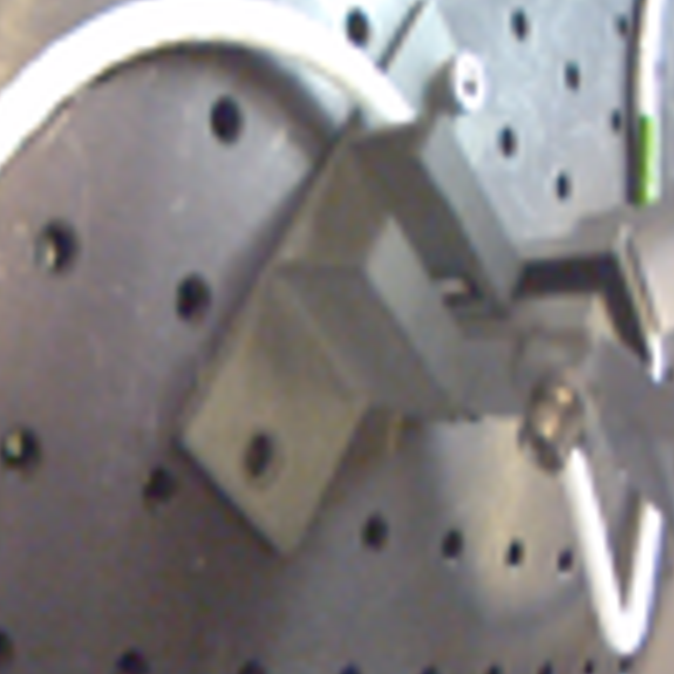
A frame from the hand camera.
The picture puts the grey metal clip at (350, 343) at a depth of 12.4 cm.
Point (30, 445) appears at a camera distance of 10.6 cm.
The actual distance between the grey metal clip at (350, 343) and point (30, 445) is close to 5.5 cm.
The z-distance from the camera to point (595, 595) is 18.1 cm.
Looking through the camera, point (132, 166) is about 11.0 cm away.
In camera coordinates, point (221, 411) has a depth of 11.8 cm.
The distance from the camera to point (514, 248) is 12.9 cm.
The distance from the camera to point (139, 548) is 11.3 cm.
